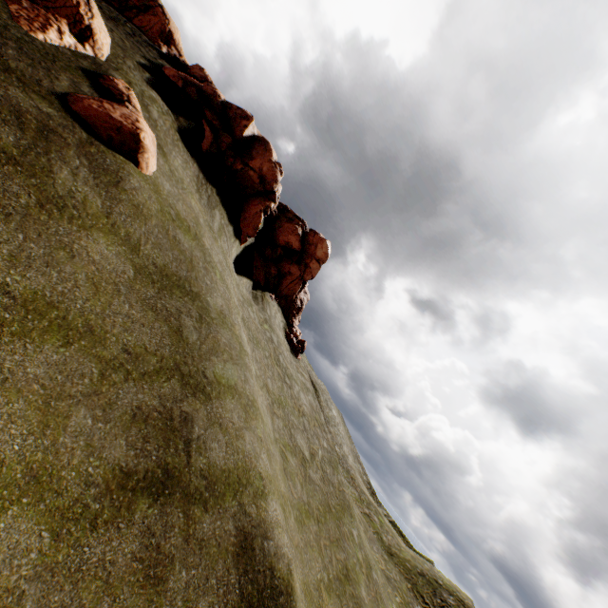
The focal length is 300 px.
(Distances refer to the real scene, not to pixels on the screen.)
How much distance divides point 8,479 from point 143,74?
18.9 metres

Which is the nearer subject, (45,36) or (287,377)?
(45,36)

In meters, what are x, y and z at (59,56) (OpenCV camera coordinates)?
(-8.92, -9.02, 11.09)

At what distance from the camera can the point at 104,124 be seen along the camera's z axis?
10375 mm

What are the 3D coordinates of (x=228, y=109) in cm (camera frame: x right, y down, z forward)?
(-523, -1345, 2105)

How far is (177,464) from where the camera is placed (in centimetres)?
839

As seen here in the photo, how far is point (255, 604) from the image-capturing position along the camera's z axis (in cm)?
844

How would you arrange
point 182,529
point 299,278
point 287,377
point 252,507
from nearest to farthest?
point 182,529 < point 252,507 < point 287,377 < point 299,278

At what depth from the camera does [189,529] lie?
7.91 metres

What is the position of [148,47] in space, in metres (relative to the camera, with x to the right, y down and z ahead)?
(-10.38, -17.17, 20.31)

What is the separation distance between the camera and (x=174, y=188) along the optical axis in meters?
14.0

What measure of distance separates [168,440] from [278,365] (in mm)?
14616

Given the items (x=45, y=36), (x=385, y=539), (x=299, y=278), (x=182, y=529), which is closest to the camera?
(x=182, y=529)

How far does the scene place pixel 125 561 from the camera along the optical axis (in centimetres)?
643

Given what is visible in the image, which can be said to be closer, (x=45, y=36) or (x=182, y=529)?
(x=182, y=529)

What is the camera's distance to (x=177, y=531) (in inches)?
299

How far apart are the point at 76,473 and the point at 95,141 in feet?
32.2

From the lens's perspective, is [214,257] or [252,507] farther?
[214,257]

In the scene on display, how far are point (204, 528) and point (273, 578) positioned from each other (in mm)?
3014

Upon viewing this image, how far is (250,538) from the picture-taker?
9398 mm

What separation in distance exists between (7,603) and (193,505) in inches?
158

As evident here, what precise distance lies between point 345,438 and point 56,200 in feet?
198

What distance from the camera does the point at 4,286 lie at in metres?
6.40
